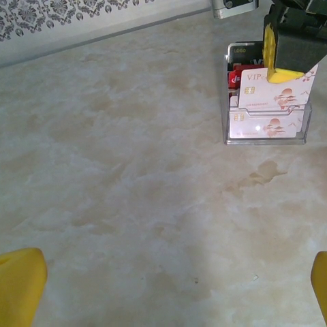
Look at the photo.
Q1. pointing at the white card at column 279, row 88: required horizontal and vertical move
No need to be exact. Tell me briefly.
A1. You'd go 12 cm right and 1 cm up.

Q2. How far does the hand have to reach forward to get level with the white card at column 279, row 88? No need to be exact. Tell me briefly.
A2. About 26 cm along the axis.

